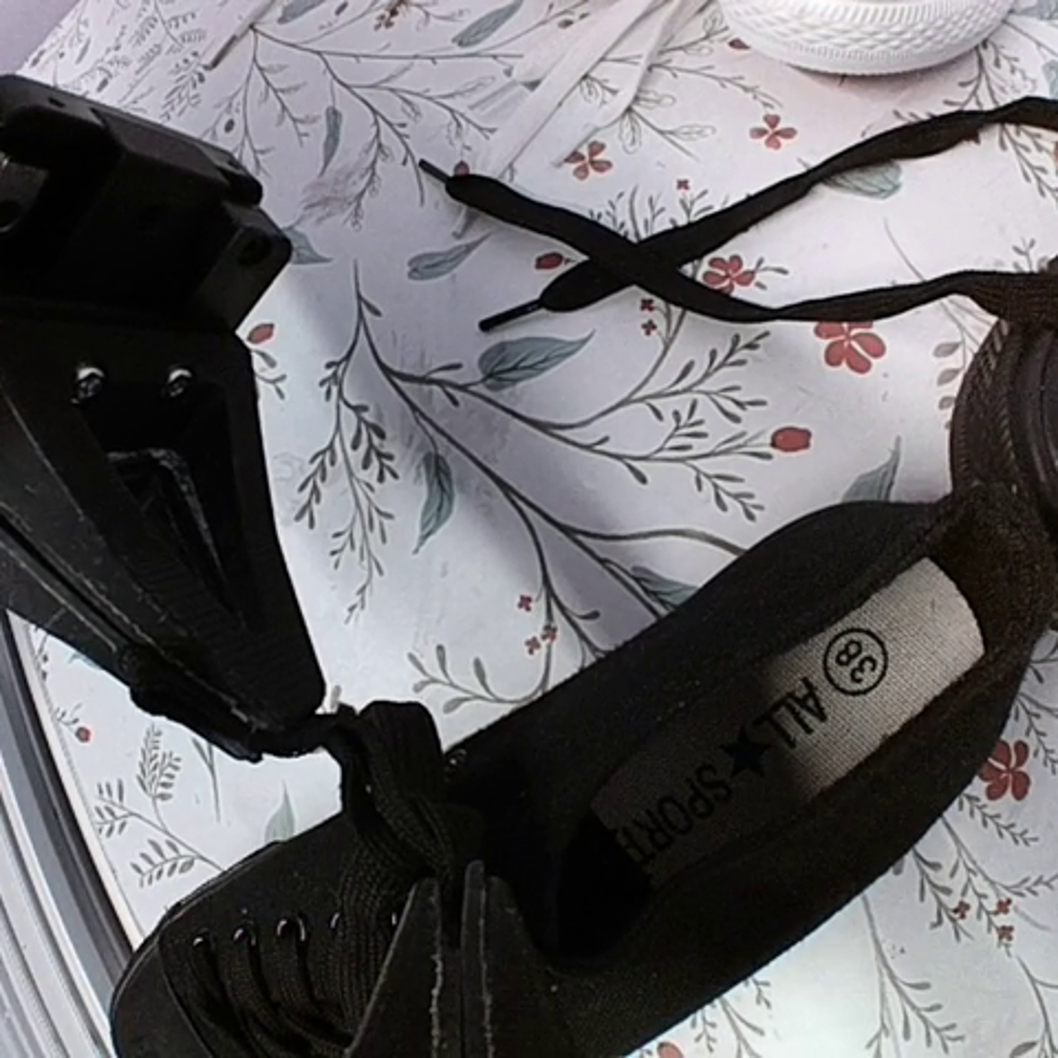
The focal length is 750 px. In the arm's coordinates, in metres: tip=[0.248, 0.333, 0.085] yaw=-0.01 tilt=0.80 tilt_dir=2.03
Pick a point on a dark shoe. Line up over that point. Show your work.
Dark shoe: pixel (1054, 406)
Where the gripper would land: (606, 824)
Error right in the picture: about 0.098 m
Error up in the picture: about 0.069 m
Picture right, in the arm's axes = (cos(yaw), sin(yaw)) = (cos(-0.01), sin(-0.01)) = (1.000, -0.010)
Picture up, in the arm's axes = (-sin(yaw), cos(yaw)) = (0.010, 1.000)
Move = error right * picture right + error up * picture up = 0.098 * (1.000, -0.010) + 0.069 * (0.010, 1.000) = (0.099, 0.068) m
Goal = tip + move = (0.248, 0.333) + (0.099, 0.068) = (0.347, 0.401) m
Length of the move = sqrt(0.099^2 + 0.068^2) = 0.120 m
Lined up before moving (within 0.02 m)? 0.120 >= 0.02, so no
